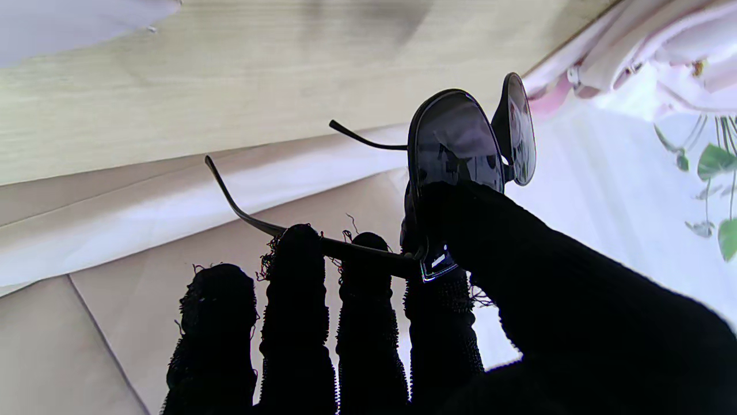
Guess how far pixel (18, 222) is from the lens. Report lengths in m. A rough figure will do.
0.33 m
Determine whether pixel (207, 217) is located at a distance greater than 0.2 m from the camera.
yes
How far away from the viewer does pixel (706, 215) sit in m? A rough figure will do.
0.67 m
